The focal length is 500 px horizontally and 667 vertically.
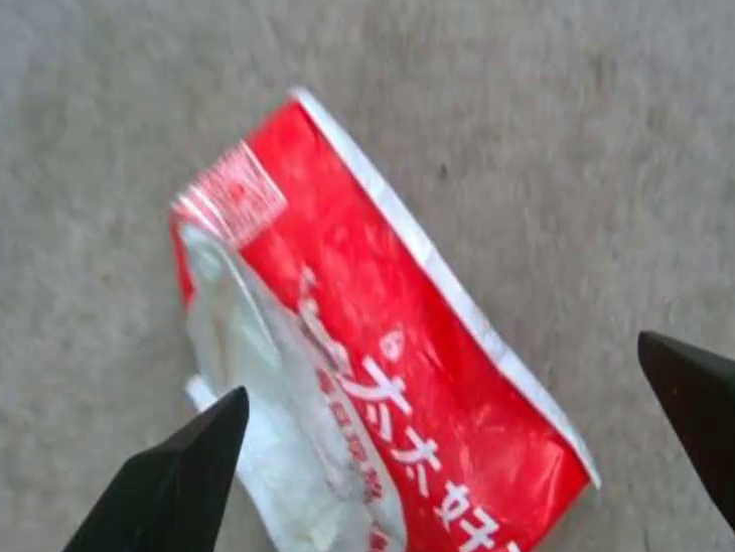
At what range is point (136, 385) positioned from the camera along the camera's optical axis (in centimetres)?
19.5

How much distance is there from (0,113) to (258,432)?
16.0 centimetres

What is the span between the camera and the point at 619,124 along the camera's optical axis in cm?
21.3

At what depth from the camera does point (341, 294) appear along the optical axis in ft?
0.568

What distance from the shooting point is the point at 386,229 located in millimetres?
181

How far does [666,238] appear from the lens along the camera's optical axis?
200 millimetres

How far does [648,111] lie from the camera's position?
0.214 m

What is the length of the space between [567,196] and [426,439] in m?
0.105

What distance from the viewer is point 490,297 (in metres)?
0.196

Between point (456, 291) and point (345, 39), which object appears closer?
point (456, 291)

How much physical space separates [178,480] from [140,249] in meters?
0.132

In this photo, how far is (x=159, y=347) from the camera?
0.651 ft

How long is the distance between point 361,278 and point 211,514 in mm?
83

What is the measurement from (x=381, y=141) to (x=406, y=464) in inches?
4.20

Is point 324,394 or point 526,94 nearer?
point 324,394

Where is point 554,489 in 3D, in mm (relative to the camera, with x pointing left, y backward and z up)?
(-62, -159, -53)

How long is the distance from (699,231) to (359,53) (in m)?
0.160

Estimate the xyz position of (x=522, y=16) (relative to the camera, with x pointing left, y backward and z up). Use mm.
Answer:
(-73, -229, 92)

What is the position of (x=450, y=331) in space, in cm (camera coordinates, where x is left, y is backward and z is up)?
(-2.9, -16.7, -1.4)

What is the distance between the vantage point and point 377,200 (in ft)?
0.607
